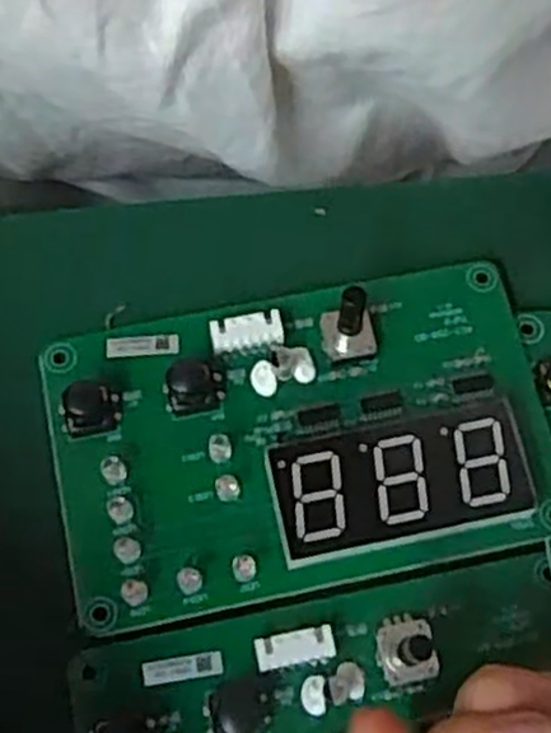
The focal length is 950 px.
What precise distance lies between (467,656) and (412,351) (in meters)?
0.08

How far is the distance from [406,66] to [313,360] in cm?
7.9

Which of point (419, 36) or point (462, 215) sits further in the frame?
point (462, 215)

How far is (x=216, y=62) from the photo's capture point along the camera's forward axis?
0.801 feet

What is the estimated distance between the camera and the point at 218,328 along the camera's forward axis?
24.2 centimetres

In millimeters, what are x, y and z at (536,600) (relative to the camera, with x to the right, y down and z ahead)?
(63, 56, 223)

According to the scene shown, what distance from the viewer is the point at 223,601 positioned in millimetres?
220

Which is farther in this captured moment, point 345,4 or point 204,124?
point 204,124

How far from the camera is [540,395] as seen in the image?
24.1 centimetres

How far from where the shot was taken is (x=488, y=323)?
0.814 ft

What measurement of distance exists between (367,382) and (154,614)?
0.08 meters

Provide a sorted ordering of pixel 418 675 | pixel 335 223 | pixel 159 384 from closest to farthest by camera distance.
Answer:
1. pixel 418 675
2. pixel 159 384
3. pixel 335 223

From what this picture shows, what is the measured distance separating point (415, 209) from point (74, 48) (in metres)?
0.10

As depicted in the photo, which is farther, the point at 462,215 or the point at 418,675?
the point at 462,215

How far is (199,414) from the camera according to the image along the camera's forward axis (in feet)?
0.78

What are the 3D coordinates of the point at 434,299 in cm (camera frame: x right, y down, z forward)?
(4.2, -1.7, 25.2)

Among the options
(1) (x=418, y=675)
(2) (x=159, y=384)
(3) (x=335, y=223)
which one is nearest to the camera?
(1) (x=418, y=675)

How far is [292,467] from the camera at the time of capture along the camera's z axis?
0.734 feet

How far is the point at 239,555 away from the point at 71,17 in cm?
12.8

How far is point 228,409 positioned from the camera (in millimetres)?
239

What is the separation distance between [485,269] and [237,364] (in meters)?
0.07

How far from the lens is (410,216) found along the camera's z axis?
268mm

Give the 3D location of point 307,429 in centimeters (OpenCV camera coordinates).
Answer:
(0.8, 1.6, 23.6)
